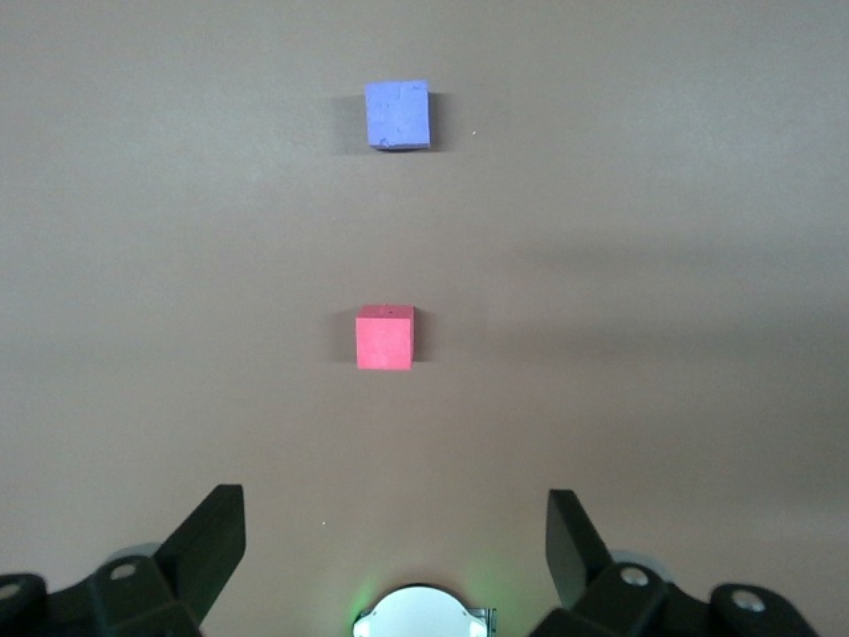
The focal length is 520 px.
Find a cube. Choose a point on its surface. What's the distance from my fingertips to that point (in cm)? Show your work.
Where the fingertips would meet: pixel (396, 518), depth: about 16.4 cm
Cube: pixel (395, 105), depth: about 50.6 cm
Forward = object depth - fingertip depth = 50.6 - 16.4 = 34.2 cm
Right of the fingertips: about -2.2 cm
Down from the fingertips: about -27.8 cm
Distance = sqrt(forward^2 + right^2 + down^2) = sqrt(34.2^2 + (-2.2)^2 + (-27.8)^2) = 44.1 cm
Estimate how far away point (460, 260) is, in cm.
59.8
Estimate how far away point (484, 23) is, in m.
0.535
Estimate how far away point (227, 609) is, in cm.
73.0
